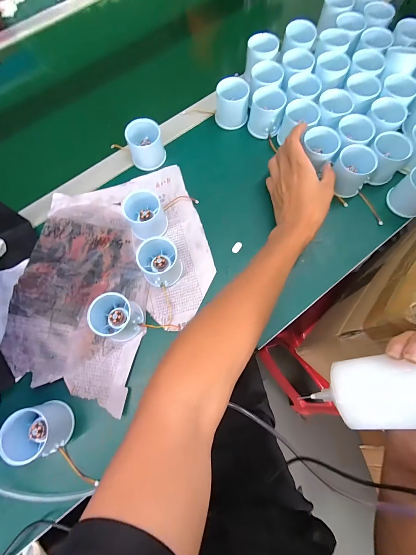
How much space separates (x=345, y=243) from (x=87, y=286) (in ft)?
1.242

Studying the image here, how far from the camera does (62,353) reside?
0.338 metres

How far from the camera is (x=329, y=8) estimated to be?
0.479 m

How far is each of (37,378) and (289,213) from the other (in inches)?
14.66

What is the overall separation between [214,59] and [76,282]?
3.536 ft

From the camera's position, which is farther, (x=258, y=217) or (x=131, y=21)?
(x=131, y=21)

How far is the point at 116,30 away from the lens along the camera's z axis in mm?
762

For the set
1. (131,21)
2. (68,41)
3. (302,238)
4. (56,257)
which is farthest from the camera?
(131,21)

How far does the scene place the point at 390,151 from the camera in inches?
15.93

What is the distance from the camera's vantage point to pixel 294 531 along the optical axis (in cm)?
35.9

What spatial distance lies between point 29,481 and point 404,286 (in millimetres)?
474

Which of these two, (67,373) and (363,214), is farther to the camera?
(363,214)

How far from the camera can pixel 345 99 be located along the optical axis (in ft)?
1.353

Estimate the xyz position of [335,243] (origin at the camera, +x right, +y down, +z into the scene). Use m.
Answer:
(0.188, -0.050, 0.394)

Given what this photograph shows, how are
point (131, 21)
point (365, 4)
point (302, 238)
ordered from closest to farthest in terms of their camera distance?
point (302, 238) → point (365, 4) → point (131, 21)

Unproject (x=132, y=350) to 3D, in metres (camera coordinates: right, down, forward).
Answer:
(-0.098, 0.094, 0.345)

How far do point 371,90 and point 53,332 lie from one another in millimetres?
585

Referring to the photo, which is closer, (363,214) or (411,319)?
(411,319)

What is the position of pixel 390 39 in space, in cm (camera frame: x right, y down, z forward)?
(30.1, -39.3, 44.1)

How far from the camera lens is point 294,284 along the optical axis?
0.373 metres

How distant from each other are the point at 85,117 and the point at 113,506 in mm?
960

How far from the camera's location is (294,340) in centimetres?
64.7

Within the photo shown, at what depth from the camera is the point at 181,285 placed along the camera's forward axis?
1.222ft
